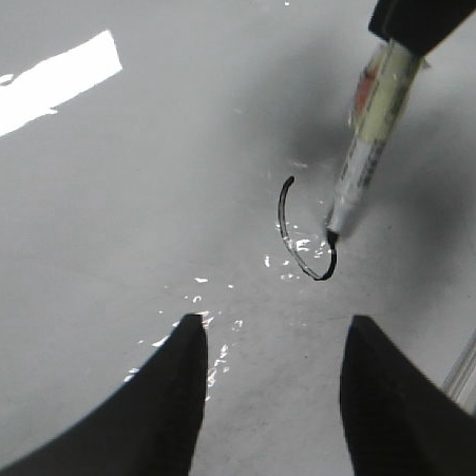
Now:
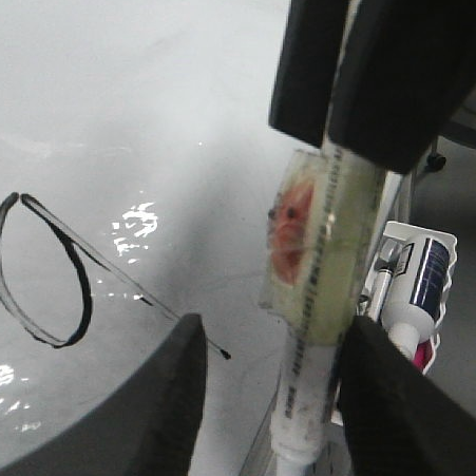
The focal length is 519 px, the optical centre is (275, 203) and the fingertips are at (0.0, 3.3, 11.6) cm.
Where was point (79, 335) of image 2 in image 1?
[328, 275]
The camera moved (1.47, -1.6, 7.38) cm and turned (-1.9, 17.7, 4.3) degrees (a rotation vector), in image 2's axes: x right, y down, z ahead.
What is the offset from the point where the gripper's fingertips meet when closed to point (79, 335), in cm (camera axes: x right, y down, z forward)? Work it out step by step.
Match in image 1: (328, 275)
Lens distortion: small
Corrected for the turn = (328, 275) rotated by (1.9, -17.7, -4.3) degrees = (171, 260)
Shift in x = 171 - 79 = 92 px
Pixels from centre = 171 - 275 = -104 px
Depth = (focal length · move right - pixels from centre · move ahead) / shift = (519 · 1.47 - (-104) · 7.38) / 92 = (762.93 - (-767.52)) / 92 = 1530.45 / 92 = 16.6 cm
Right of the camera = (x - centre x) · depth / focal length = (79 - 275) · 16.6 / 519 = -6.3 cm
Down from the camera = (y - centre y) · depth / focal length = (335 - 203) · 16.6 / 519 = 4.2 cm
Offset = (right, down, depth) - fingertips = (-6.3, 4.2, 16.6) - (0.0, 3.3, 11.6) = (-6.3, 0.9, 5.0) cm
Between the fingers? no
